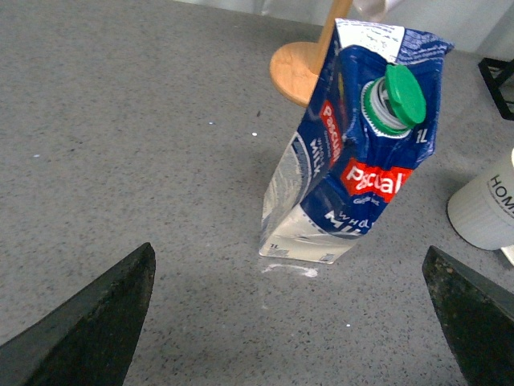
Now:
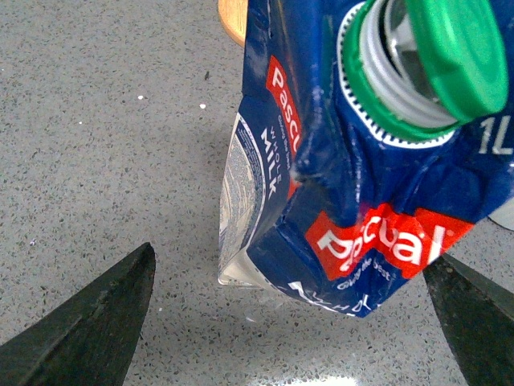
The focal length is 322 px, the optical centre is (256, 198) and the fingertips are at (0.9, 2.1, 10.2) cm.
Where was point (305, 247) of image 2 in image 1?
[339, 185]
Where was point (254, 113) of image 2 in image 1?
[308, 131]
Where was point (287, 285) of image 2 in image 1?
[324, 216]
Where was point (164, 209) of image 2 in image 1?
[223, 200]
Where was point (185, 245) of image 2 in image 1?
[237, 226]
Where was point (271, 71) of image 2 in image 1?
[324, 107]
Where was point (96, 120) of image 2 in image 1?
[179, 134]
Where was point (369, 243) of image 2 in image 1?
[369, 187]
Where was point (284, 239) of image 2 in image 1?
[328, 183]
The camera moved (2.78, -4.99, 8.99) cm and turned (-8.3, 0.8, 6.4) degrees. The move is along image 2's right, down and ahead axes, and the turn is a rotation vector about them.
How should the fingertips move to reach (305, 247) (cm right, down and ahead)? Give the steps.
In image 1: (339, 185)
Lens distortion: small
Without the rotation = (339, 185) rotated by (8.3, -0.8, -6.4) degrees = (331, 129)
Shift in y = 129 - 247 = -118 px
Pixels from centre = 129 - 198 = -69 px
Depth = (focal length * move down - pixels from centre * move ahead) / shift = (322 * (-4.99) - (-69) * 8.99) / (-118) = (-1606.78 - (-620.31)) / (-118) = -986.47 / (-118) = 8.4 cm
Right of the camera = (x - centre x) * depth / focal length = (305 - 256) * 8.4 / 322 = 1.3 cm
Down from the camera = (y - centre y) * depth / focal length = (247 - 198) * 8.4 / 322 = 1.3 cm
Offset = (right, down, depth) - fingertips = (1.3, 1.3, 8.4) - (0.9, 2.1, 10.2) = (0.4, -0.8, -1.8) cm
Would the fingertips close on that exact spot? maybe
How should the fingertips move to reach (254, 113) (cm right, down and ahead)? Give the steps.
In image 1: (308, 131)
Lens distortion: small
Without the rotation = (308, 131) rotated by (8.3, -0.8, -6.4) degrees = (295, 75)
Shift in x = 295 - 254 = 41 px
Pixels from centre = 295 - 256 = 39 px
Depth = (focal length * move right - pixels from centre * move ahead) / shift = (322 * 2.78 - 39 * 8.99) / 41 = (895.16 - 350.61) / 41 = 544.55 / 41 = 13.3 cm
Right of the camera = (x - centre x) * depth / focal length = (254 - 256) * 13.3 / 322 = -0.1 cm
Down from the camera = (y - centre y) * depth / focal length = (113 - 198) * 13.3 / 322 = -3.5 cm
Offset = (right, down, depth) - fingertips = (-0.1, -3.5, 13.3) - (0.9, 2.1, 10.2) = (-1.0, -5.6, 3.1) cm
Would the fingertips close on that exact spot? no
